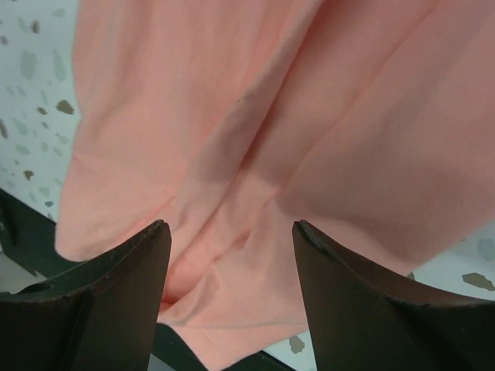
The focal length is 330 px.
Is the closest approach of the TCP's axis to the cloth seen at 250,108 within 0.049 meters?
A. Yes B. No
A
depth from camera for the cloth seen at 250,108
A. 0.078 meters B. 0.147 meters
B
